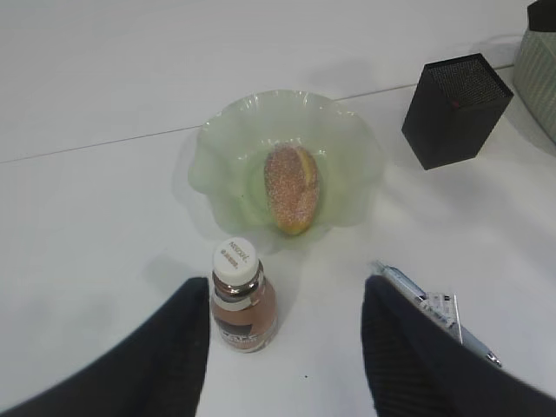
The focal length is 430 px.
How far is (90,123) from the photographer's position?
586 millimetres

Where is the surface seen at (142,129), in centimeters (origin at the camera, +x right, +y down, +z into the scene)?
(-18.5, -8.8, 58.0)

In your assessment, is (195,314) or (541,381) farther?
(541,381)

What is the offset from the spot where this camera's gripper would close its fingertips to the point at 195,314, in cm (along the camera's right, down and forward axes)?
(-2.2, -0.4, -2.0)

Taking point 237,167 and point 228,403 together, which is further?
point 237,167

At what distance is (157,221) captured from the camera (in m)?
0.50

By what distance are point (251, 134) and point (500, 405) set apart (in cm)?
49.8

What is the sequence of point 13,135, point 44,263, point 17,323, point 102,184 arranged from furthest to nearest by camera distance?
point 13,135 > point 102,184 > point 44,263 > point 17,323

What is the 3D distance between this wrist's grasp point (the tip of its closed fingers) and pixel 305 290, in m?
0.34

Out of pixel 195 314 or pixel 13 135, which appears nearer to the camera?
pixel 195 314

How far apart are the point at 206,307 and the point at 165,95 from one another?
549 millimetres

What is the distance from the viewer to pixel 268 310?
1.165ft

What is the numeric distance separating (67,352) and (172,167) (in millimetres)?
236

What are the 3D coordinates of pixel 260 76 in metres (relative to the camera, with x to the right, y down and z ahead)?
(-0.028, -0.175, 0.635)

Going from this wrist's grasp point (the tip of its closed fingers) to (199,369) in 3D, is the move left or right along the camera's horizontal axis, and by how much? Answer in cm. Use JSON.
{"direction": "left", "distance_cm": 2.2}

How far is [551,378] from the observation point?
0.40 m

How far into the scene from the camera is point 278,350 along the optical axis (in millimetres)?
419

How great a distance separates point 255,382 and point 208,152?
0.835ft

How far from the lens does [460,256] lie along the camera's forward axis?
0.47 m

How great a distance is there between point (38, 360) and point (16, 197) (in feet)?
0.67

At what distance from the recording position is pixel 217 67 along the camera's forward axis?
64.8cm

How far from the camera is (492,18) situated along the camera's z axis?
70.7 centimetres

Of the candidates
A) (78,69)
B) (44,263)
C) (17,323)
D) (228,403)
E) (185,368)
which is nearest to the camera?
(185,368)

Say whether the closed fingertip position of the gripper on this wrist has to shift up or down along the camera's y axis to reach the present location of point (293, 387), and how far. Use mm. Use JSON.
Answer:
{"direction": "down", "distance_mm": 148}

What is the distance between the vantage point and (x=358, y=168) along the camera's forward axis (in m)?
0.50

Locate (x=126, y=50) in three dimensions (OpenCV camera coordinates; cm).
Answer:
(-23.7, -22.3, 66.9)

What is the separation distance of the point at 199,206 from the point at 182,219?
0.085ft
